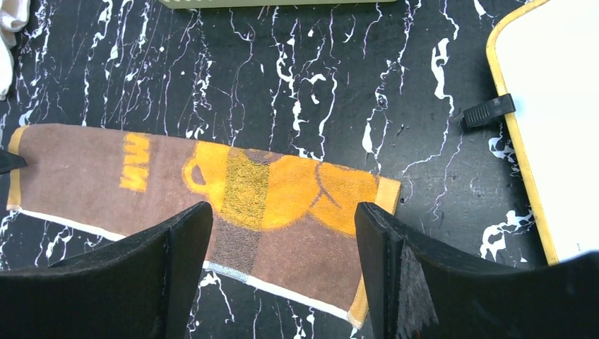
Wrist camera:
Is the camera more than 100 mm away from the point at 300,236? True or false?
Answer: true
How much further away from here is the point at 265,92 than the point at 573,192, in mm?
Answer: 125
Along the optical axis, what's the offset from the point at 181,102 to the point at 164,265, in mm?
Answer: -253
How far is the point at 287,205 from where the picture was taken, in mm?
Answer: 283
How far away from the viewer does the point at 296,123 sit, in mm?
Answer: 295
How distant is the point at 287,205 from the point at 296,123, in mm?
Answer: 79
